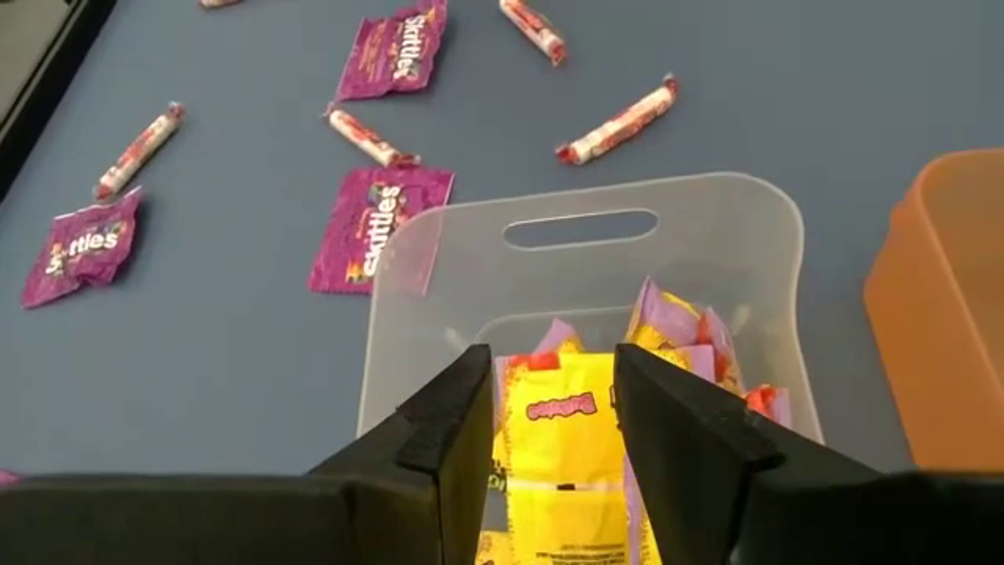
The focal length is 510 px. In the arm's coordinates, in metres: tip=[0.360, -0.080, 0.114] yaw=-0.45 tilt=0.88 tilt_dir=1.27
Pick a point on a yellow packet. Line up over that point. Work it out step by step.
Yellow packet: at (560, 432)
Going straight down, the gripper lands at: (574, 449)
Offset right in the picture ~ -0.005 m
Offset up in the picture ~ 0.005 m
Picture right, in the arm's axes = (cos(yaw), sin(yaw)) = (cos(-0.45), sin(-0.45)) = (0.900, -0.435)
Picture up, in the arm's axes = (-sin(yaw), cos(yaw)) = (0.435, 0.900)
Move = offset right * picture right + offset up * picture up = -0.005 * (0.900, -0.435) + 0.005 * (0.435, 0.900) = (-0.002, 0.007) m
Goal = tip + move = (0.360, -0.080) + (-0.002, 0.007) = (0.358, -0.073) m
Length of the move = sqrt((-0.002)**2 + 0.007**2) = 0.007 m
Lined up before the move (within 0.02 m)? 0.007 < 0.02, so yes
